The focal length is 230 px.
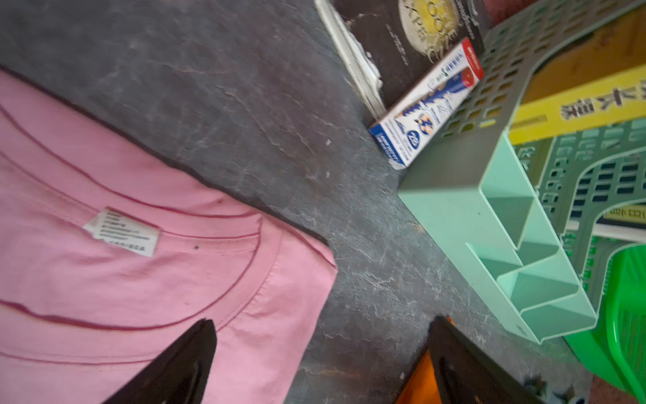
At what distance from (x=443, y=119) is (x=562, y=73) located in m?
0.099

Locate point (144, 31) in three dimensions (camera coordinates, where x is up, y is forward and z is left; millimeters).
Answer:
(108, 155, 120)

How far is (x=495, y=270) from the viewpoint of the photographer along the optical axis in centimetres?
28.8

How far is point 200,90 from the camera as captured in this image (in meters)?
0.170

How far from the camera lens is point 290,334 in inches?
7.17

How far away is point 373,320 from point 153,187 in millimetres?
230

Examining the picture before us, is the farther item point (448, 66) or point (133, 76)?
point (448, 66)

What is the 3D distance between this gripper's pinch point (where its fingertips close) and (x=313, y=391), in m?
0.161

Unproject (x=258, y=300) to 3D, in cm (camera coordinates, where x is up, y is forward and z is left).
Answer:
(-7.1, 17.3, 4.7)

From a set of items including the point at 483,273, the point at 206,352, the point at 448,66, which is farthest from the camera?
the point at 483,273

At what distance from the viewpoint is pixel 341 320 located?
0.224 meters

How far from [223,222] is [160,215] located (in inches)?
1.52

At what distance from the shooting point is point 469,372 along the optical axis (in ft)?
0.231

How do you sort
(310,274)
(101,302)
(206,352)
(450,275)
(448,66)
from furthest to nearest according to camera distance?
(450,275) → (448,66) → (310,274) → (101,302) → (206,352)

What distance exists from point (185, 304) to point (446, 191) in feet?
0.743

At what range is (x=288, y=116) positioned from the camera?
20.2 centimetres

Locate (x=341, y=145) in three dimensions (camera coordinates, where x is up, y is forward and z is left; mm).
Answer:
(51, 227, -21)

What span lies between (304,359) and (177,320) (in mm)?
114

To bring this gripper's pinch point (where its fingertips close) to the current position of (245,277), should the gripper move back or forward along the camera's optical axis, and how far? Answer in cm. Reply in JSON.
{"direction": "forward", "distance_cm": 7.5}

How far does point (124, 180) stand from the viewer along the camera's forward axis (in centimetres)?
14.2

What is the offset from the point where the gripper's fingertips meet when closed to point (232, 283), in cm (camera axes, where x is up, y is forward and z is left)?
(-0.7, 7.1, 6.5)

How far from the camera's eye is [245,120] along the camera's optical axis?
0.606 feet

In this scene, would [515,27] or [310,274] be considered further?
[515,27]

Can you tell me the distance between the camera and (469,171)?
20.1cm

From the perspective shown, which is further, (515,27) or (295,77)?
(515,27)

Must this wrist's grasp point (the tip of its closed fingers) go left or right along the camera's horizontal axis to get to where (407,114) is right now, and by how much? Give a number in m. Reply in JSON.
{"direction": "right", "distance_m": 0.084}

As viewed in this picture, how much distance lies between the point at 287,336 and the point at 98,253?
0.446 ft
